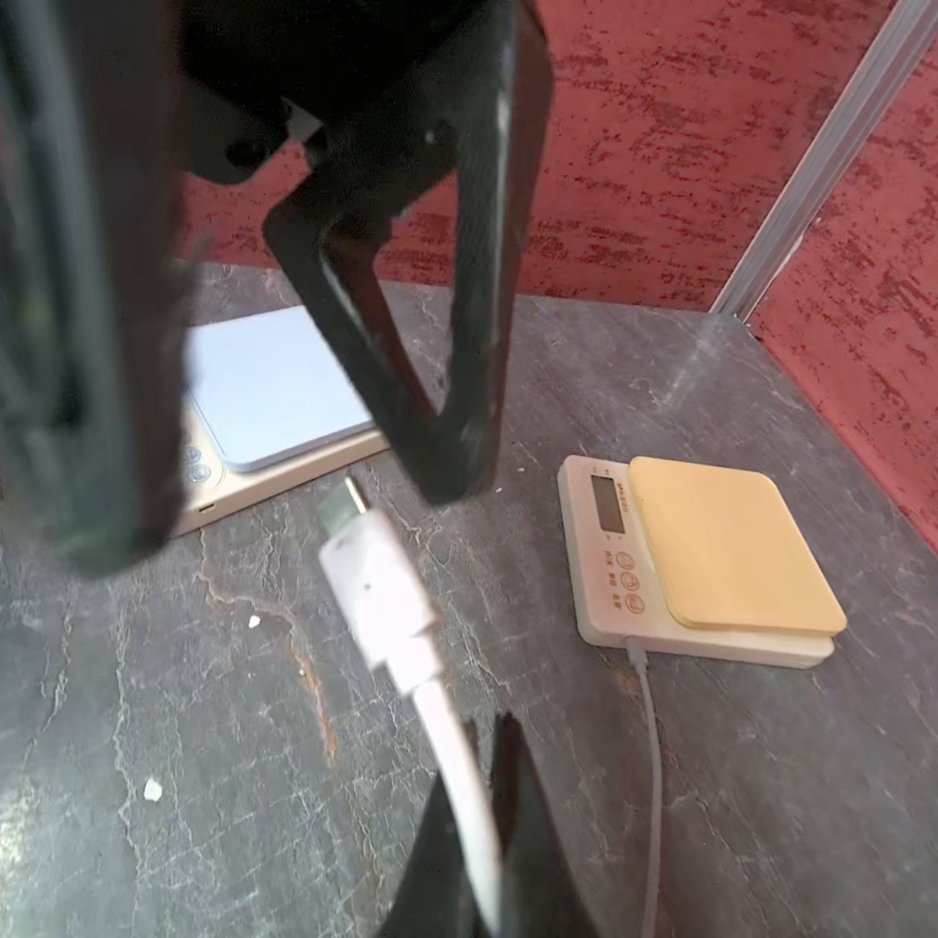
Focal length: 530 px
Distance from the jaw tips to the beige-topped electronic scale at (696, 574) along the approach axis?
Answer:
21 centimeters more.
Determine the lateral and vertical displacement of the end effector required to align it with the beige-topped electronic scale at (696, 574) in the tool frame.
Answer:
Move the gripper 14 centimeters right and 12 centimeters down.
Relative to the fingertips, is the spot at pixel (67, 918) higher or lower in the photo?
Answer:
In the photo, the spot at pixel (67, 918) appears lower than the fingertips.
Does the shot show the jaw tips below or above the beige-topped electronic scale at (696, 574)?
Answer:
The jaw tips appear below the beige-topped electronic scale at (696, 574) in the shot.
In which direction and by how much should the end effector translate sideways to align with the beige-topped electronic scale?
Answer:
About 14 centimeters right.
